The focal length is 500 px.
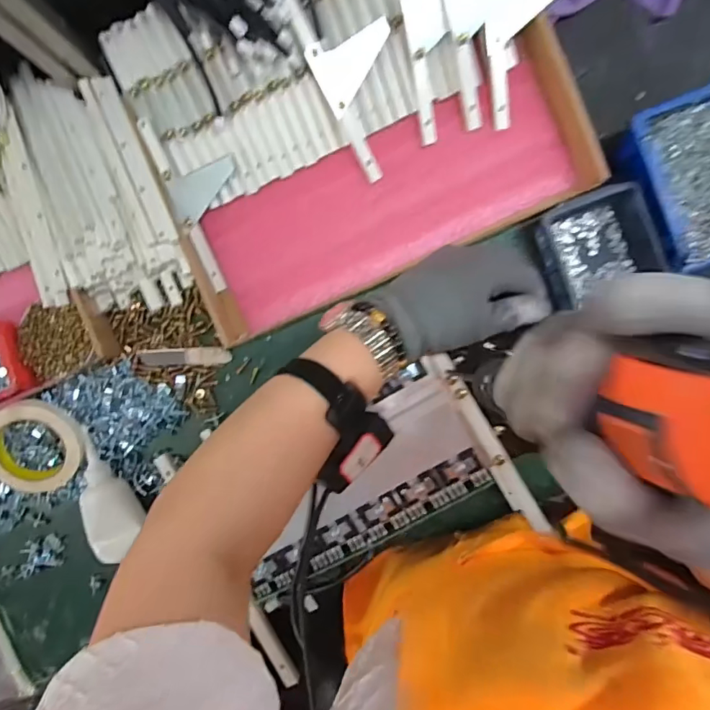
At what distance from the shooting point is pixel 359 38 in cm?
50.9

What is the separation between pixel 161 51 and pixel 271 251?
227 millimetres

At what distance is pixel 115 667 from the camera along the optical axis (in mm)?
207

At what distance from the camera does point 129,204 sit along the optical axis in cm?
52.8

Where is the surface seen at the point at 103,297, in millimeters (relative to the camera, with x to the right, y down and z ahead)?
(-311, -70, 583)

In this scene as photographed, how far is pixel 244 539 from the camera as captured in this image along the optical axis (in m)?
0.290

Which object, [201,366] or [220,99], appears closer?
[220,99]

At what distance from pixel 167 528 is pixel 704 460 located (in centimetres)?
25.6

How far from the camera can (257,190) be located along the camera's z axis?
565mm

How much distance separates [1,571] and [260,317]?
494 millimetres

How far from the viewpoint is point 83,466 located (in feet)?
1.864

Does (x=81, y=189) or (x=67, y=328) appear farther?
(x=67, y=328)

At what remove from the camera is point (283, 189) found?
1.869 feet

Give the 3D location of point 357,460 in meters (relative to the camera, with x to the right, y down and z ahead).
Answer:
(-0.002, 0.082, 0.385)

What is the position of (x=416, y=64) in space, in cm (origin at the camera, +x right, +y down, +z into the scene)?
(5.6, -29.1, 52.7)

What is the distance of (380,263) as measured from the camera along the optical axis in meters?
0.567

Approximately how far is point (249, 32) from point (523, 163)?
30.5cm

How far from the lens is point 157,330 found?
1.918ft

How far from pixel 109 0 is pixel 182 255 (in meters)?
0.282

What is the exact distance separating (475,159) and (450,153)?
0.090ft
